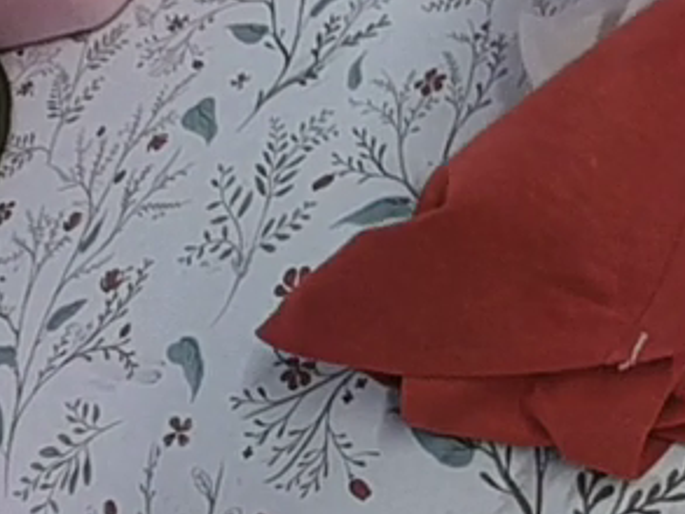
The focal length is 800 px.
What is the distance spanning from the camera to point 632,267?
19.0cm

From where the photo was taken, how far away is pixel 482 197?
204mm

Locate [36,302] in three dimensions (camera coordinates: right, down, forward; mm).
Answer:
(-141, 21, 349)

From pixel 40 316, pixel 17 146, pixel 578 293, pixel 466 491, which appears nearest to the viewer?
pixel 578 293

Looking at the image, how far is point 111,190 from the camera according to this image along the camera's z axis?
372 millimetres

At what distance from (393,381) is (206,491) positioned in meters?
0.07

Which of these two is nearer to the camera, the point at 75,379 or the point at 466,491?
the point at 466,491

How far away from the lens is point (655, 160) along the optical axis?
18.6cm

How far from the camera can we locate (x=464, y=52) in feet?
1.08

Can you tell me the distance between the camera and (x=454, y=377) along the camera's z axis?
22.4 centimetres

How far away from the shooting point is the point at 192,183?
350 mm

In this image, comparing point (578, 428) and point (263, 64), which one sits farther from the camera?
point (263, 64)

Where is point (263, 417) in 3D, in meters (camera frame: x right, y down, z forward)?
(-0.028, 0.054, 0.267)

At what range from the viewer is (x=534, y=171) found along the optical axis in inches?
7.75

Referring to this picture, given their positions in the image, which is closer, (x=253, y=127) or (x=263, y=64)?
(x=253, y=127)

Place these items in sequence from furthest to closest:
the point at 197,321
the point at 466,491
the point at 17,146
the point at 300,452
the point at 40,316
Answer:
1. the point at 17,146
2. the point at 40,316
3. the point at 197,321
4. the point at 300,452
5. the point at 466,491

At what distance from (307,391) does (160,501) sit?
6.6 cm

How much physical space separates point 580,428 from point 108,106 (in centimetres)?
31.2

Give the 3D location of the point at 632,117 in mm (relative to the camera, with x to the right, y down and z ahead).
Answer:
(72, -35, 188)

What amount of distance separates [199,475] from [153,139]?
180 millimetres

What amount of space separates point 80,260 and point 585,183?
9.55 inches

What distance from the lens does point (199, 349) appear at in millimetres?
295

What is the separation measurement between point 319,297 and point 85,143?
0.22m
